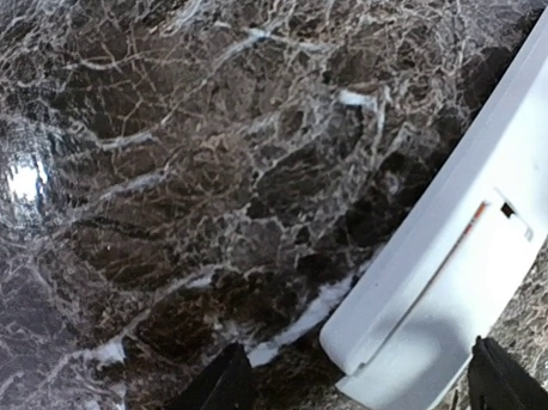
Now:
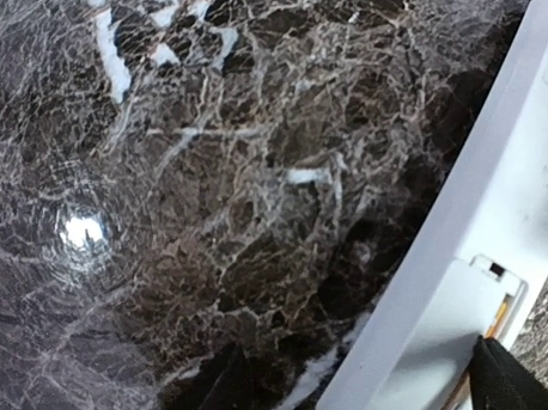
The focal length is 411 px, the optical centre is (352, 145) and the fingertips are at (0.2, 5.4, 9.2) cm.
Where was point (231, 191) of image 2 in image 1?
[285, 97]
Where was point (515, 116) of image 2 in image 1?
[532, 78]
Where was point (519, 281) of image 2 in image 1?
[526, 227]
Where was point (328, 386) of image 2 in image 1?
[336, 311]
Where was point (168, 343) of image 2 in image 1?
[184, 244]
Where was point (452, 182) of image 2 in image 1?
[478, 122]
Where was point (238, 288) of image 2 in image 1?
[271, 195]
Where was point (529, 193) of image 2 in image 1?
[540, 146]
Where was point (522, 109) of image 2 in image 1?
[538, 74]
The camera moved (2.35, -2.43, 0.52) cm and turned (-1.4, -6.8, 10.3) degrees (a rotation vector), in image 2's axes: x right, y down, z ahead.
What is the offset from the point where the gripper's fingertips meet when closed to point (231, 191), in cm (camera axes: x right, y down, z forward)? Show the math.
Same point in image 1: (285, 97)
Lens distortion: small
Without the rotation = (285, 97) rotated by (1.4, 6.8, -10.3) degrees = (326, 96)
Parallax in x = 326 - 231 = 95 px
Pixels from centre = 326 - 352 = -26 px
Depth = (focal length · move right - pixels from centre · move ahead) / parallax = (411 · 2.35 - (-26) · 0.52) / 95 = (965.85 - (-13.52)) / 95 = 979.37 / 95 = 10.3 cm
Right of the camera = (x - centre x) · depth / focal length = (231 - 352) · 10.3 / 411 = -3.0 cm
Down from the camera = (y - centre y) · depth / focal length = (191 - 145) · 10.3 / 411 = 1.2 cm
Offset = (right, down, depth) - fingertips = (-3.0, 1.2, 10.3) - (0.2, 5.4, 9.2) = (-3.2, -4.2, 1.1) cm
Between the fingers? no
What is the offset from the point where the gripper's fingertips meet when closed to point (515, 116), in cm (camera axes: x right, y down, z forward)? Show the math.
Same point in image 1: (532, 78)
Lens distortion: too large to triangulate
Depth by eye ≈ 9.9 cm
Right of the camera ≈ 4.1 cm
Down from the camera ≈ -0.7 cm
Offset = (right, down, depth) - fingertips = (4.1, -0.7, 9.9) - (0.2, 5.4, 9.2) = (3.9, -6.1, 0.7) cm
Between the fingers? no
